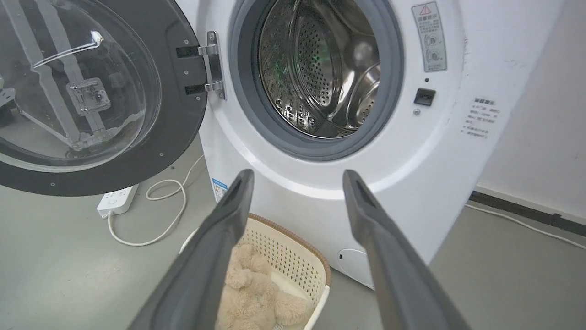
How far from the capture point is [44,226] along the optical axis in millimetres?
711

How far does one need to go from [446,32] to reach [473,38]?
3.3cm

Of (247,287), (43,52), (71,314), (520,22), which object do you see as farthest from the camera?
(71,314)

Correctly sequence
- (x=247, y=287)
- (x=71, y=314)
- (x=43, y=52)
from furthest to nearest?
1. (x=71, y=314)
2. (x=247, y=287)
3. (x=43, y=52)

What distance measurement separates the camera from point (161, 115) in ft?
1.492

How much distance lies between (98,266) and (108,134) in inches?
17.07

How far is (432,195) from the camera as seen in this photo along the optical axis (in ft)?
1.104

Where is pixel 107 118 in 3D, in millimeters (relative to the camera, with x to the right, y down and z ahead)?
(-340, -80, 404)

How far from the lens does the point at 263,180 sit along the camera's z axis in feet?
1.807

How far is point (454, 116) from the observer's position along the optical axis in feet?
0.901

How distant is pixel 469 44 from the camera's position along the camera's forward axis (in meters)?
0.237

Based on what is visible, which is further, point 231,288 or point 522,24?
point 231,288

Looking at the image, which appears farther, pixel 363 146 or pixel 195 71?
pixel 195 71

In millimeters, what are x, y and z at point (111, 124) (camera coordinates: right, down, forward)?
(-339, -71, 412)

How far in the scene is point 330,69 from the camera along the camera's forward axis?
722 mm

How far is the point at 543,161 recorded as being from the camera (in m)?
0.644

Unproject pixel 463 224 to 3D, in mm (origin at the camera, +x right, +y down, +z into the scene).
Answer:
(562, 205, 726)

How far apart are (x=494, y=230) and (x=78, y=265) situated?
1255 millimetres

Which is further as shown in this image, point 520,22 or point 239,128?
point 239,128

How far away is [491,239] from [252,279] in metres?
0.736

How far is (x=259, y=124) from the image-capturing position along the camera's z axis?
0.501 meters

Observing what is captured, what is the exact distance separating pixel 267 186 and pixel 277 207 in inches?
2.42

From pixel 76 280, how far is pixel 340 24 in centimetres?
100.3
